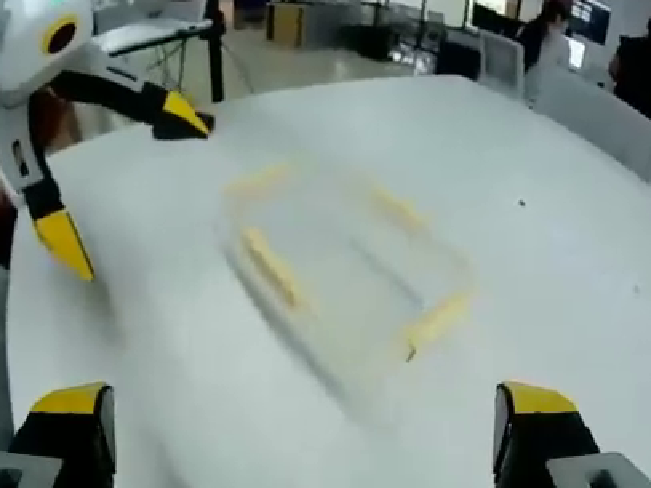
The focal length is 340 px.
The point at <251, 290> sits 27.0cm from the camera.
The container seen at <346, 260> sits 30.5cm from the camera.
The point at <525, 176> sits 47.4cm from the camera.
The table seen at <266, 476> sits 16.5cm from the camera.
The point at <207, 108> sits 56.5cm from the camera.
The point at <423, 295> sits 28.2cm from the camera.
